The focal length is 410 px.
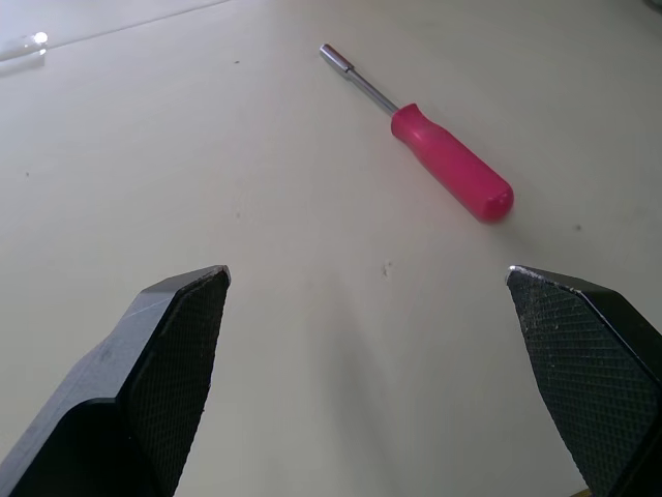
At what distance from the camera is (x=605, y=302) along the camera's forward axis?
71 millimetres

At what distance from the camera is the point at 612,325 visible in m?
0.066

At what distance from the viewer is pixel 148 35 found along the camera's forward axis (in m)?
0.322

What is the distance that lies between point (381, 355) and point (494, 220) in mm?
92

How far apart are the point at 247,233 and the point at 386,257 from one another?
0.074m

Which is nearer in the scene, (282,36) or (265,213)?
(265,213)

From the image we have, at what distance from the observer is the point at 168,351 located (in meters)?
0.066

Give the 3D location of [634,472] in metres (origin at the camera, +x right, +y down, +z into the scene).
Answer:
(0.046, 0.033, 0.060)

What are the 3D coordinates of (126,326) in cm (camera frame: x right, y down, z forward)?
(-3.3, 1.3, 6.6)

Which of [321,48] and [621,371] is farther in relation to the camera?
[321,48]

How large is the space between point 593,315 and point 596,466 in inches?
0.99

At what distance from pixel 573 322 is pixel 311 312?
0.418ft

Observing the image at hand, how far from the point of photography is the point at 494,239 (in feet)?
0.680

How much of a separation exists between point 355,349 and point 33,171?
238mm

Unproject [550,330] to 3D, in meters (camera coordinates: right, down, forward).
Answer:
(0.046, 0.017, 0.083)

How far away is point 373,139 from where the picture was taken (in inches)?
9.65

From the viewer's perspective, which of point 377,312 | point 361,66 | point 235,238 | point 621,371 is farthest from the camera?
point 361,66

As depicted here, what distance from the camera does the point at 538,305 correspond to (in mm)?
88

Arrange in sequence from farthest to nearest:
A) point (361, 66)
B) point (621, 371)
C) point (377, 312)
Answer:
point (361, 66)
point (377, 312)
point (621, 371)

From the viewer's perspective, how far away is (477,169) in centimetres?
20.5

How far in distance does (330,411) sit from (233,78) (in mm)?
232

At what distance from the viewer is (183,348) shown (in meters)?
0.072
